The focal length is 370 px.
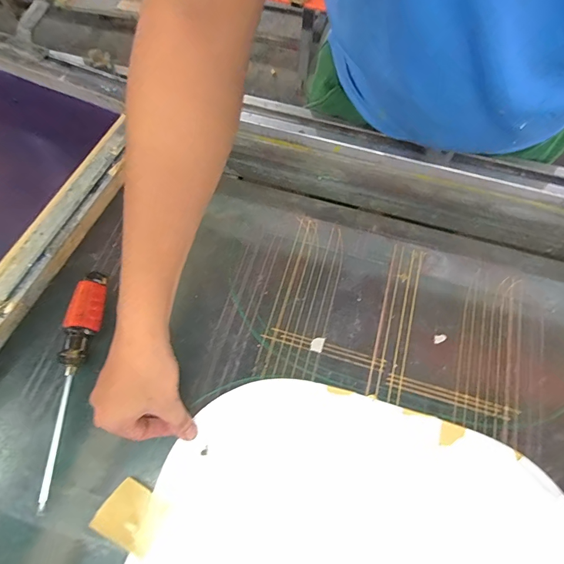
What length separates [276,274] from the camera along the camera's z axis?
17.88 inches

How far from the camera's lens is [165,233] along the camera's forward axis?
0.29 meters

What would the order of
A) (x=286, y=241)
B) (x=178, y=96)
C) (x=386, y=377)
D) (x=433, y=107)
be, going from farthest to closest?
(x=286, y=241)
(x=386, y=377)
(x=433, y=107)
(x=178, y=96)

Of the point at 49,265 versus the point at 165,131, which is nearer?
the point at 165,131

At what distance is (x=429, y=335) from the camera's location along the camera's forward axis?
428mm

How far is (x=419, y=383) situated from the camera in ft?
1.33

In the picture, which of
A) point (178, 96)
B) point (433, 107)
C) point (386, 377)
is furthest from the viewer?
point (386, 377)

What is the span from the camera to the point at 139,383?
0.993ft

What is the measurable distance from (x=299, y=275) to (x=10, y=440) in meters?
0.35

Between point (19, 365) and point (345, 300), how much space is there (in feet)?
1.24

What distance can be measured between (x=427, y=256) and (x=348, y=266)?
10.3cm

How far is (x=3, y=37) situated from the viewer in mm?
517

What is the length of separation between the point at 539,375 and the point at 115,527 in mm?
463

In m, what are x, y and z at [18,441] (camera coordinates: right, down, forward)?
(-0.266, 0.161, 0.372)

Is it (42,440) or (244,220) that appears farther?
(244,220)

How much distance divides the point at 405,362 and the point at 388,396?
4.4 centimetres

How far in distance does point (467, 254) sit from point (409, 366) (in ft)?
0.57

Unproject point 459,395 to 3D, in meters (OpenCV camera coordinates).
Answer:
(0.192, 0.123, 0.399)

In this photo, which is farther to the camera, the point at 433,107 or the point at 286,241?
the point at 286,241

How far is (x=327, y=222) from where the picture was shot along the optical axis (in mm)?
482

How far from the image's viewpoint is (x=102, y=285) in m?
0.42

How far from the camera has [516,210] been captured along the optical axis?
1.630 feet

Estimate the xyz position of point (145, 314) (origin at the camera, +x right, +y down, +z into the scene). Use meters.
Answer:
(-0.108, 0.025, 0.291)
